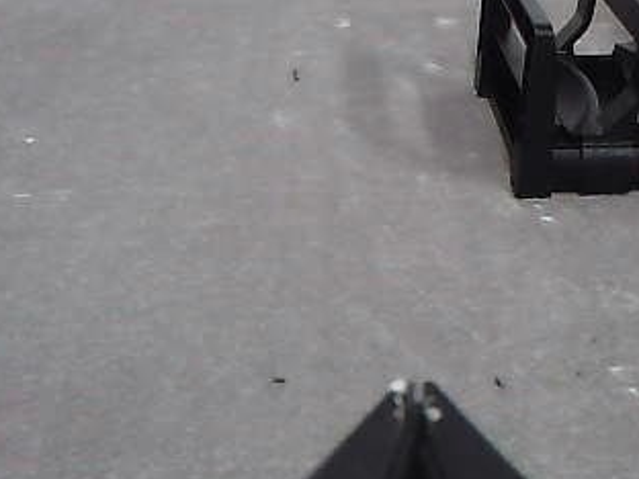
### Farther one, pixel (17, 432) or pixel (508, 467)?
pixel (17, 432)

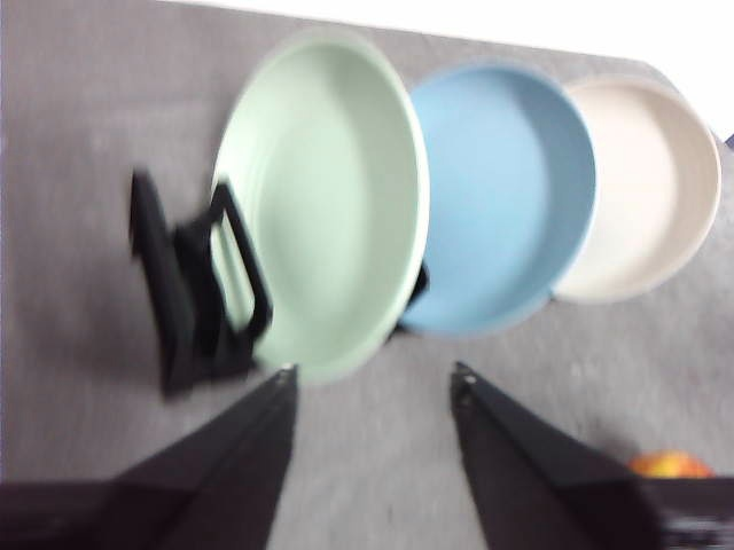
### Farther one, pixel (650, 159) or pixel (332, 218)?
pixel (650, 159)

